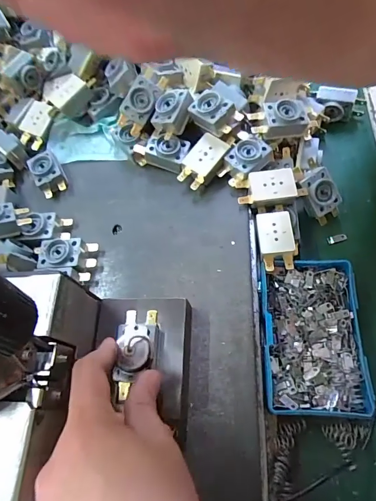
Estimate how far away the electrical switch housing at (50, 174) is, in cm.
34.7
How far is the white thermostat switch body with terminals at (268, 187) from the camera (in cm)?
29.9
